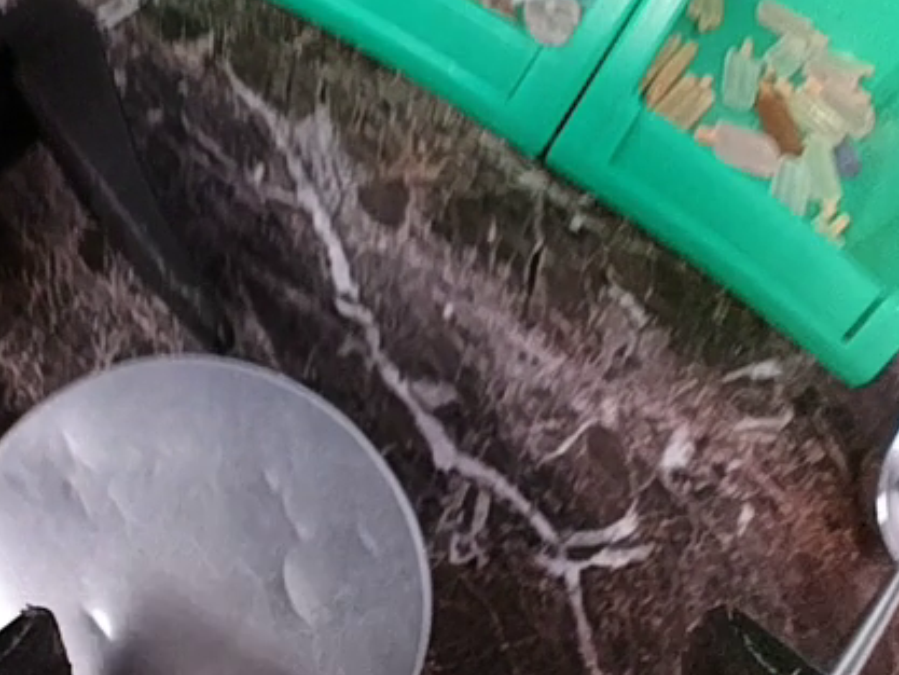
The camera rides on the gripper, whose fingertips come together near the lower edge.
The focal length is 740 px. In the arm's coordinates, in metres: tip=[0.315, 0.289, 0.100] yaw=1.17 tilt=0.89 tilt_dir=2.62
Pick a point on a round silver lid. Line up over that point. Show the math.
Round silver lid: at (216, 538)
Going straight down, the gripper lands at: (366, 655)
Gap right in the image ≈ -0.024 m
Gap up in the image ≈ 0.018 m
Image right, in the arm's axes = (cos(yaw), sin(yaw)) = (cos(1.17), sin(1.17)) = (0.390, 0.921)
Image up, in the arm's axes = (-sin(yaw), cos(yaw)) = (-0.921, 0.390)
Move = gap right × image right + gap up × image up = -0.024 × (0.390, 0.921) + 0.018 × (-0.921, 0.390) = (-0.026, -0.015) m
Goal = tip + move = (0.315, 0.289) + (-0.026, -0.015) = (0.289, 0.274) m
Length of the move = √((-0.026)² + (-0.015)²) = 0.030 m
Lined up before moving (within 0.02 m)? 0.030 ≥ 0.02, so no
